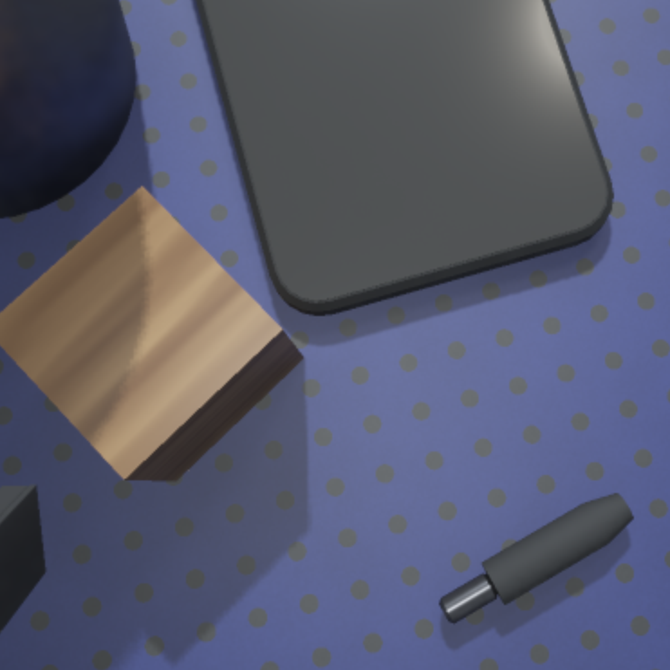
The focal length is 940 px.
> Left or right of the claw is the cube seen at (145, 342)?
left
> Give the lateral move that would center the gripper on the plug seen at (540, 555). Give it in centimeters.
right: 3.1 centimeters
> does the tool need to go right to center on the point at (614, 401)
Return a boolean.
true
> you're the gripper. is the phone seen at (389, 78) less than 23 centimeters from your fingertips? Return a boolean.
true
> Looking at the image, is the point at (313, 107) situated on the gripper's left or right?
left
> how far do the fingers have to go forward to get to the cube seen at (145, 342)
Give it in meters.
0.031 meters
